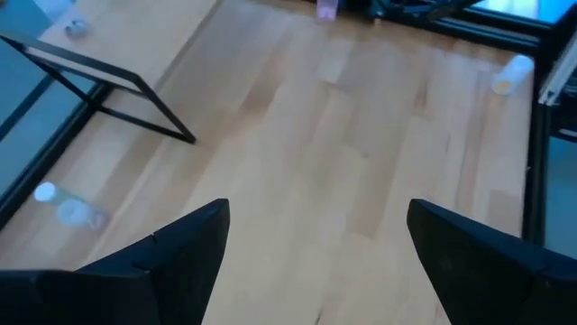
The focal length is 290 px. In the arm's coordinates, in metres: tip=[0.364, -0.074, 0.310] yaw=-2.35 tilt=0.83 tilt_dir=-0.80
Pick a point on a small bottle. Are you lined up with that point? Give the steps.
Small bottle: pixel (77, 215)
Going straight down, the gripper lands at: (294, 289)
Error right in the picture ≈ -0.289 m
Error up in the picture ≈ 0.085 m
Picture right, in the arm's axes = (cos(yaw), sin(yaw)) = (cos(-2.35), sin(-2.35)) = (-0.703, -0.711)
Picture up, in the arm's axes = (-sin(yaw), cos(yaw)) = (0.711, -0.703)
Move = error right × picture right + error up × picture up = -0.289 × (-0.703, -0.711) + 0.085 × (0.711, -0.703) = (0.264, 0.146) m
Target = tip + move = (0.364, -0.074) + (0.264, 0.146) = (0.628, 0.072) m
Distance to move = √(0.264² + 0.146²) = 0.302 m
Lined up (within 0.02 m)? 0.302 ≥ 0.02, so no
